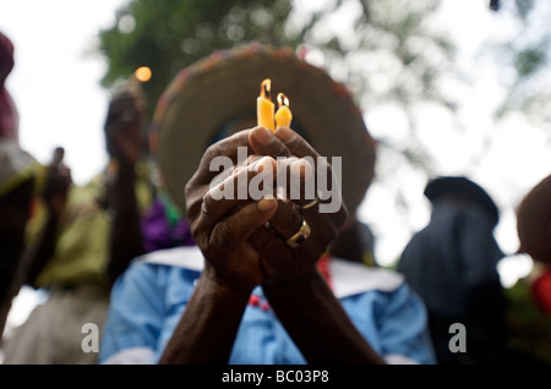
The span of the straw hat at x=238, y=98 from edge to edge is 0.4 metres.
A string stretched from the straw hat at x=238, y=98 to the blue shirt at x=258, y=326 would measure 0.4 metres.
